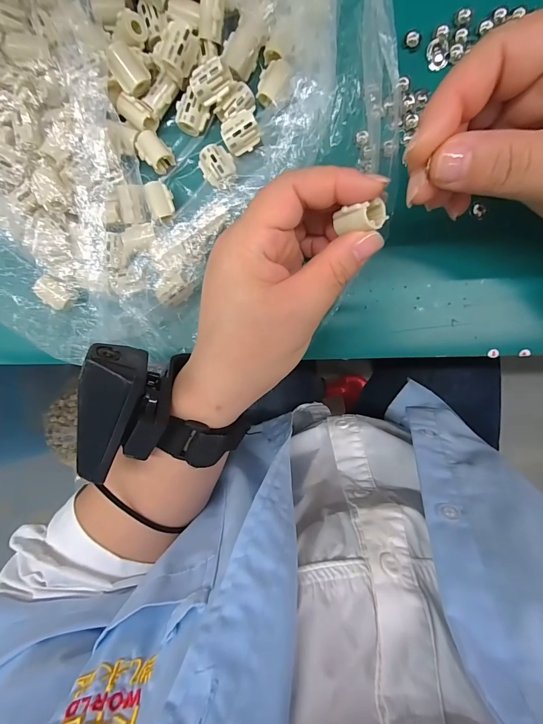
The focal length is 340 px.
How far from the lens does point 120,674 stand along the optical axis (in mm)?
154

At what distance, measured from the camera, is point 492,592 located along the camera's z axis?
149mm

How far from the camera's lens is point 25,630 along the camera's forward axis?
0.188 metres

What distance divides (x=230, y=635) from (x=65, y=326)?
0.617 ft

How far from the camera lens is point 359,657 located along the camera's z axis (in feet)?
0.460

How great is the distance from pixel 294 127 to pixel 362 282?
0.311 ft

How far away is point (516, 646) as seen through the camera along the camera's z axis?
0.439ft

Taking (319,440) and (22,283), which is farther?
(319,440)

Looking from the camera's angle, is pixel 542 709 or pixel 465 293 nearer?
pixel 542 709

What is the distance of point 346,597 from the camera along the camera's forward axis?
0.157 m

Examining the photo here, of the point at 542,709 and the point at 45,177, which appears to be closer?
the point at 542,709

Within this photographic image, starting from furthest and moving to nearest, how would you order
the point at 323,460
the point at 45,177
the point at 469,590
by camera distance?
the point at 323,460 > the point at 45,177 > the point at 469,590

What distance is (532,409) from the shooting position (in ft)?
1.224

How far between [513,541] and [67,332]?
0.274 m

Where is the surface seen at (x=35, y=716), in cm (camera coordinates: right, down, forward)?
(-10.2, 15.4, 14.7)

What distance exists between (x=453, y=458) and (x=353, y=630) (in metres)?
0.140

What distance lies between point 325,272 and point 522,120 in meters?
0.094

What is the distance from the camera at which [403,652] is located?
14.7cm

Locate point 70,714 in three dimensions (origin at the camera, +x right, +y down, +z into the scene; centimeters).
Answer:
(-8.4, 14.8, 14.2)

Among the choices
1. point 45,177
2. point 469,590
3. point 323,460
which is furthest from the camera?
point 323,460

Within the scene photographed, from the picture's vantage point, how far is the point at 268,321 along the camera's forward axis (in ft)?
0.500

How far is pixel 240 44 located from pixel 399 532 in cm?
29.1

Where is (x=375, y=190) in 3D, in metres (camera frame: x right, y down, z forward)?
(0.046, -0.075, 0.147)
